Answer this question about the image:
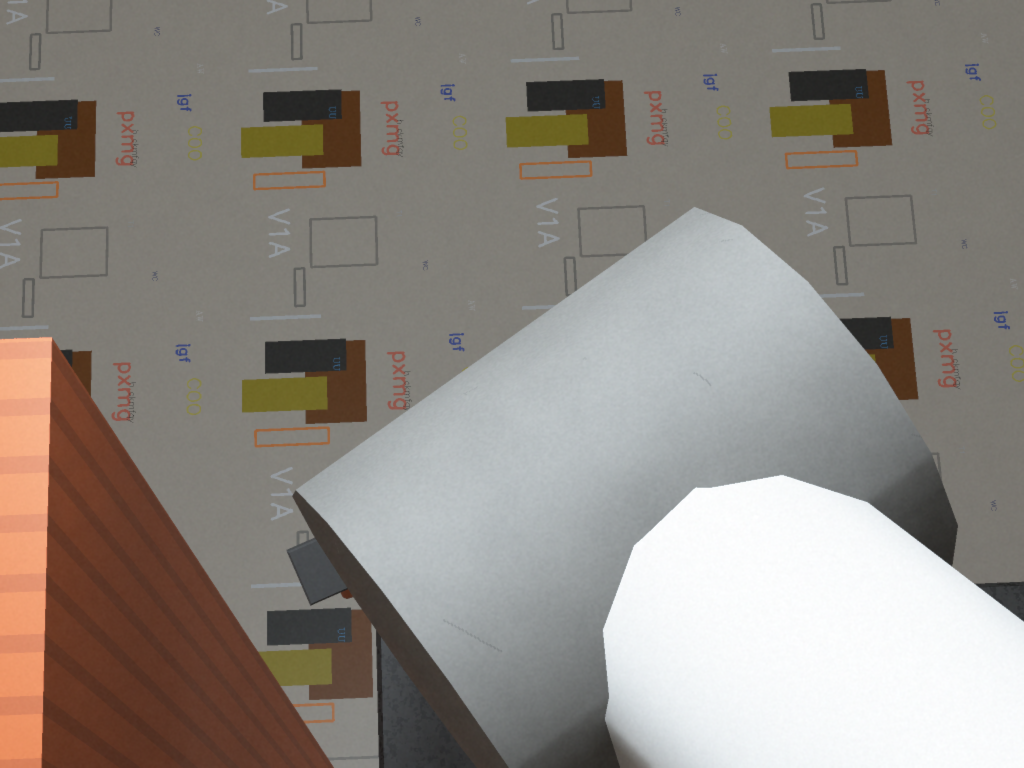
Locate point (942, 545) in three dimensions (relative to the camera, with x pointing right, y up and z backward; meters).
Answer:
(0.084, -0.031, -0.413)

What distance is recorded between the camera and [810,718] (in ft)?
1.153

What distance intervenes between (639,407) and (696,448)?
0.042 feet

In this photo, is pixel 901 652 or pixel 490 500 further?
pixel 490 500

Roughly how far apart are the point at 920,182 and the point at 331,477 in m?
1.481

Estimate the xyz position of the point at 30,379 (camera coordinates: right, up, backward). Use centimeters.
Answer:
(-11.8, 0.1, -52.1)

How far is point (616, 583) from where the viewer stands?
1.257 ft

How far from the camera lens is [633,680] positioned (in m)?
0.378

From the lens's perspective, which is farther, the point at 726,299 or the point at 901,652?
the point at 726,299

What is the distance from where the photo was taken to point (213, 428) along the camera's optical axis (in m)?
1.761

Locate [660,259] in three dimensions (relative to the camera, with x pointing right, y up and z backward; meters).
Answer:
(0.029, 0.024, -0.416)

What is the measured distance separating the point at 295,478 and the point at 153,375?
150 mm

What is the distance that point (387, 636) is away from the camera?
44.4 cm

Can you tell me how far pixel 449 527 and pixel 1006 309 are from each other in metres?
1.471

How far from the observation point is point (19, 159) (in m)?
1.834

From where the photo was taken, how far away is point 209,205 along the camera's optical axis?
5.973ft

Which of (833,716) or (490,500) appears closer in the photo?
(833,716)

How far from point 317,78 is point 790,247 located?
0.436m

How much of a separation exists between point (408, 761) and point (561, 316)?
1.333 feet

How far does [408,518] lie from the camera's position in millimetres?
389

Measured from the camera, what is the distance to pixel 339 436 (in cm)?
175.9
